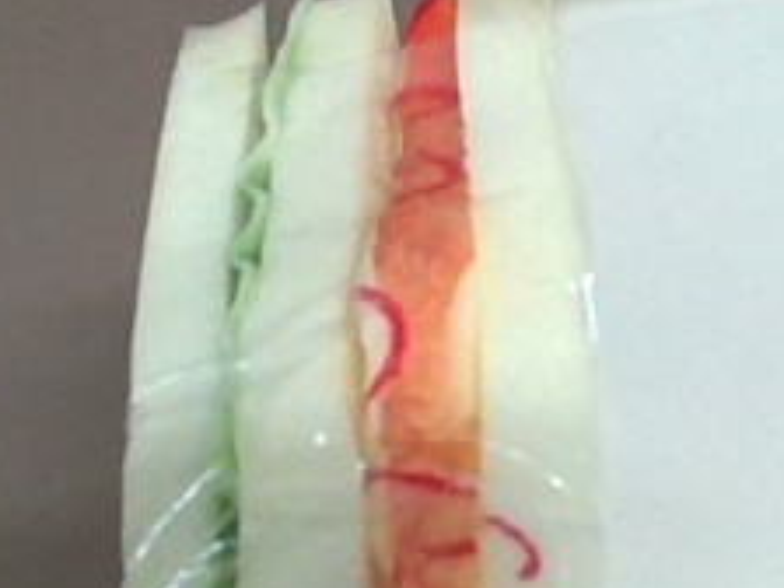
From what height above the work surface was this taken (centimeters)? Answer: 38.1 cm
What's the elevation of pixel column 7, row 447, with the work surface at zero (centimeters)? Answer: 0.0 cm
